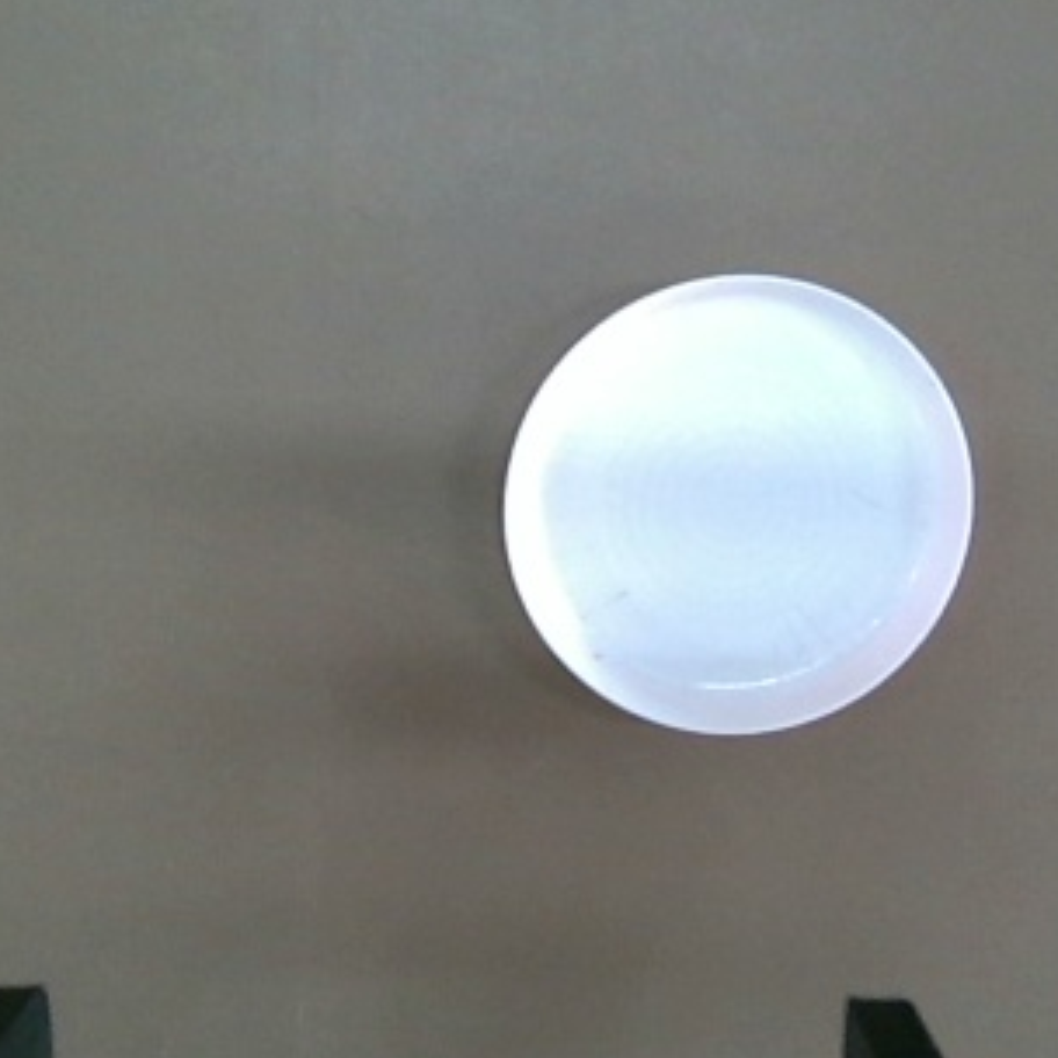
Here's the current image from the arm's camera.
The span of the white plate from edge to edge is 18.3 centimetres.
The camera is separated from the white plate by 54.5 centimetres.
